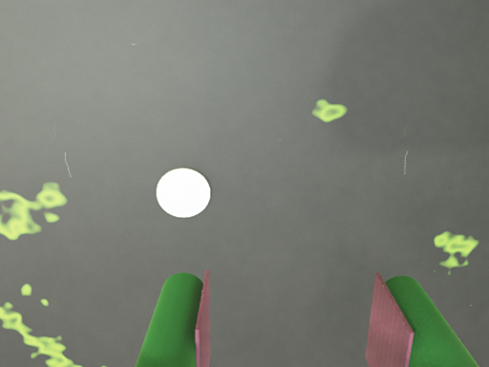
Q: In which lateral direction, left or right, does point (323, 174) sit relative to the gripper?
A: right
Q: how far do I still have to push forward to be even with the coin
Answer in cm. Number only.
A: 11.3
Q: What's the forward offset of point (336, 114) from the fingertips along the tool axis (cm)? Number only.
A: 11.9
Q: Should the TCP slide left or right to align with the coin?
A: left
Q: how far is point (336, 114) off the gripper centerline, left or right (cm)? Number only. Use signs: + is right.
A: 3.2
